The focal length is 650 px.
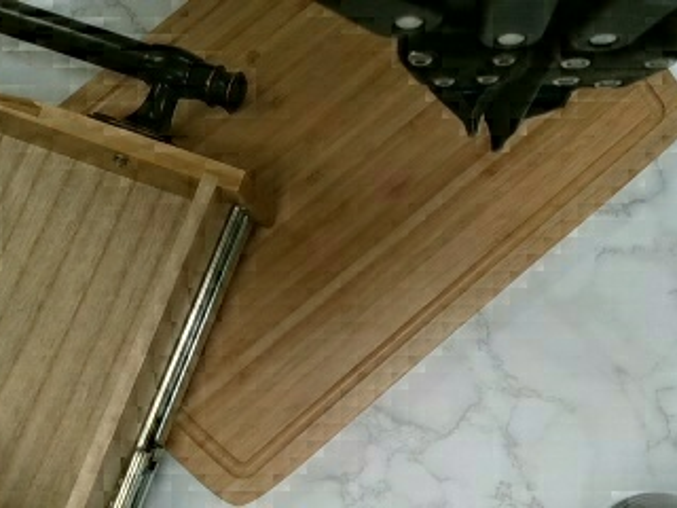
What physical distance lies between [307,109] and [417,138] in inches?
3.10

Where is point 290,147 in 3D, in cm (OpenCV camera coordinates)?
(-3.3, -7.3, 44.7)

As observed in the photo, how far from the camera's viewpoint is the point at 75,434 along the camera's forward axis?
417 millimetres

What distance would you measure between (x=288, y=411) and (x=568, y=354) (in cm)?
18.6

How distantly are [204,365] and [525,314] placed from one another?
21.4 centimetres

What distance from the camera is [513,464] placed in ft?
1.369

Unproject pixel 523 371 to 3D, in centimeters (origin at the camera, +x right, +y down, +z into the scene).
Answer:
(12.2, 7.7, 42.6)

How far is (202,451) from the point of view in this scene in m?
0.421

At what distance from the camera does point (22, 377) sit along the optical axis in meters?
0.425

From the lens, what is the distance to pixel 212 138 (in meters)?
0.452

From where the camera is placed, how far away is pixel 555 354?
1.399ft

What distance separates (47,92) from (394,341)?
30.1 centimetres

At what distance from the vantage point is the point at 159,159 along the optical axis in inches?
13.70

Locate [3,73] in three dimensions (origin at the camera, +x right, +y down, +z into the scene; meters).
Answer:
(-0.240, -0.130, 0.475)

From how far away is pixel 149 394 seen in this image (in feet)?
1.192

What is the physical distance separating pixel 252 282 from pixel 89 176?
13.0cm

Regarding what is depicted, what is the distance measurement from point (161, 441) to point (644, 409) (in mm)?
301

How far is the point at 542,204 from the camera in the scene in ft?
1.408
